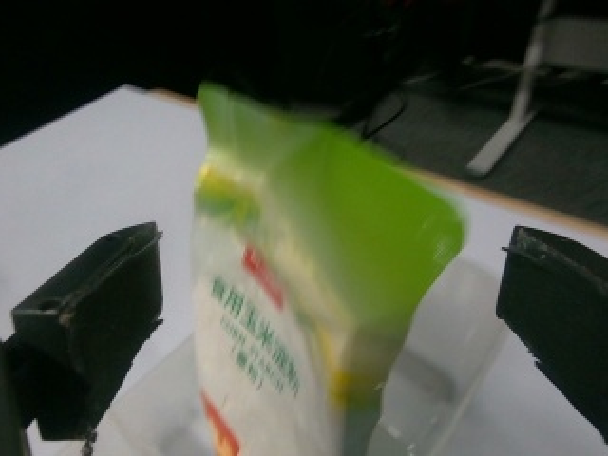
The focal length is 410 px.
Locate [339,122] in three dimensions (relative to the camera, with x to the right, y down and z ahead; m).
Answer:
(0.151, -0.456, 1.792)

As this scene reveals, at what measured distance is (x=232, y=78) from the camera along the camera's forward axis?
1.585 meters

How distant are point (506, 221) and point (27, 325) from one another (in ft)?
1.226

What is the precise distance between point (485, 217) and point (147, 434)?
1.026ft

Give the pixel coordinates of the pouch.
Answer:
(304, 285)

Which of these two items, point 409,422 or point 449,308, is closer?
point 409,422

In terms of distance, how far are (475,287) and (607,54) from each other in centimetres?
144.5

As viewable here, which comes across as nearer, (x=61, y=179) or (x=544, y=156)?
(x=61, y=179)

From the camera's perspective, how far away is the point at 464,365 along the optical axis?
0.275 m

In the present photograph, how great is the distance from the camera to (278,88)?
5.641 feet

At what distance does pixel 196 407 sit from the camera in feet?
0.836

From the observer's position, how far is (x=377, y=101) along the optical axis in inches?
75.35

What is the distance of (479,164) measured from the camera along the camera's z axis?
1447 mm

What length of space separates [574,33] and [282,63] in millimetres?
1005

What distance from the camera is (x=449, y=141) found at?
163.1 centimetres

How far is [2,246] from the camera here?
412 millimetres

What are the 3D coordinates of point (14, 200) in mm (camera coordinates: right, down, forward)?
(-341, -32, 470)

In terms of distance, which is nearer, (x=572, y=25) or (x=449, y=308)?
(x=449, y=308)
